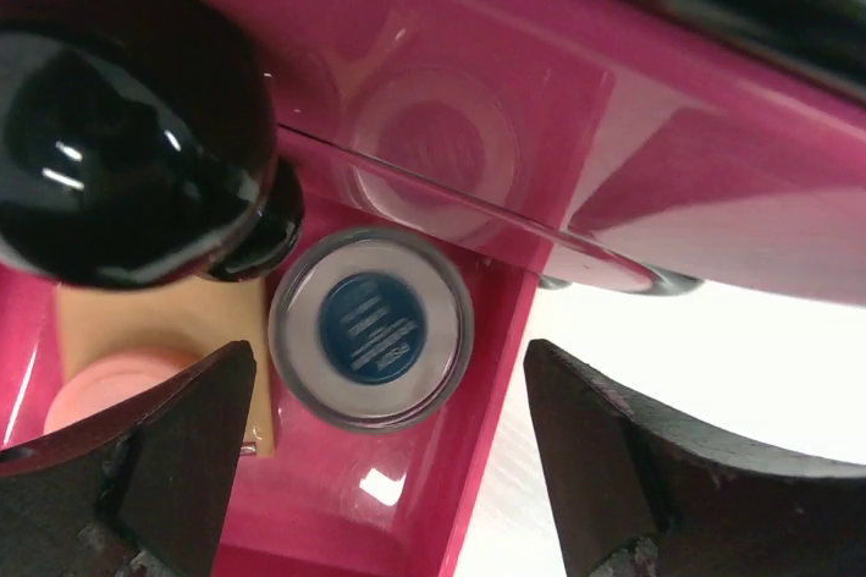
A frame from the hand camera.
**Question:** Want the black knob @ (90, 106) closer to the image centre? Push it from which side, left or right?
**Answer:** left

**Question:** If the black knob is pushed straight away from the round silver compact, which way does the black knob slide in the image, left or right?
**Answer:** left

**Question:** Would the round silver compact take up less of the picture if it were relocated to the black knob's position?
**Answer:** no

**Question:** If a robot cleared objects in order of distance from the camera, farthest first, would the round silver compact be cleared before the black knob?
**Answer:** yes

